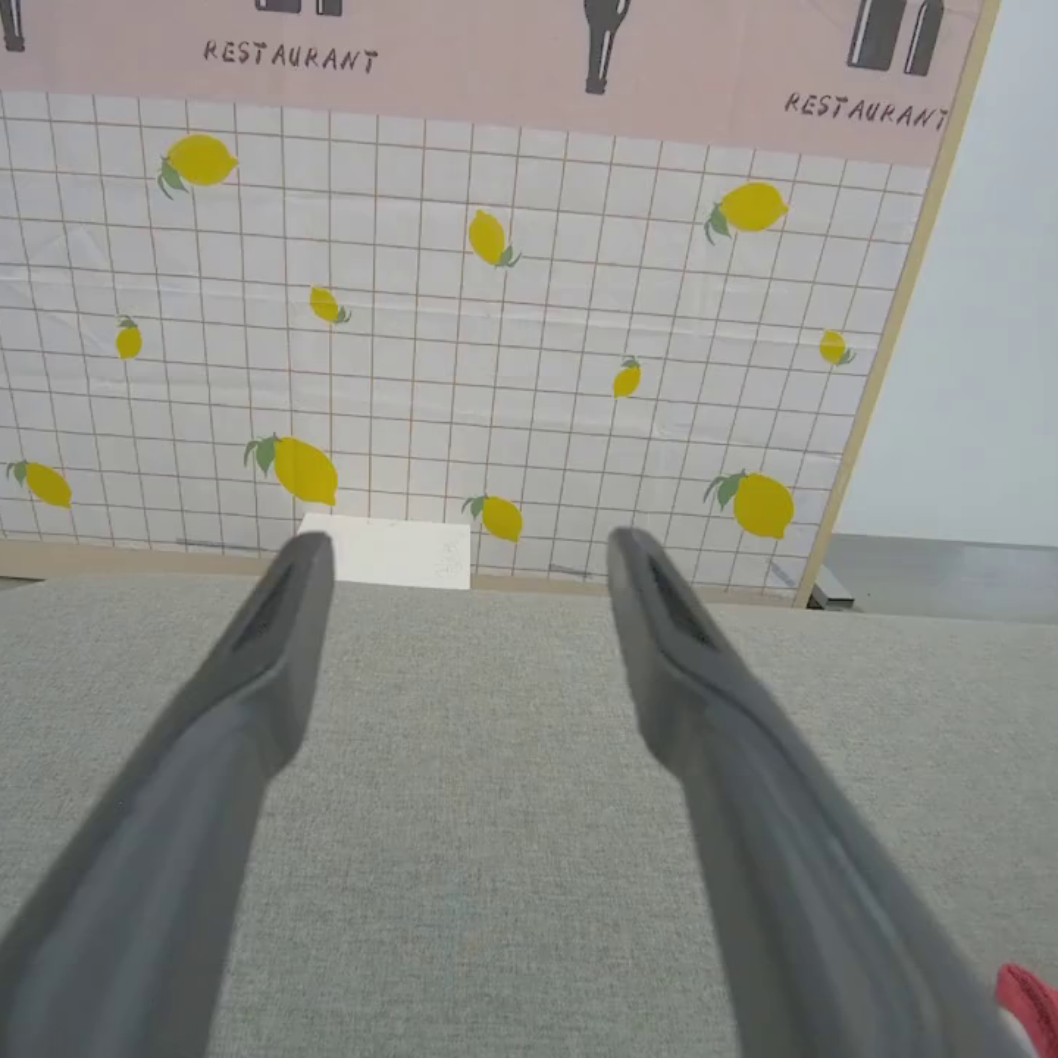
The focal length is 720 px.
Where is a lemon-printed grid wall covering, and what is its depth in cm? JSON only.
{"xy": [473, 306], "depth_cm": 83.1}
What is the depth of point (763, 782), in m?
0.08
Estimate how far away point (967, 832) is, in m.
0.28
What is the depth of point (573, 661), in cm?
37.3
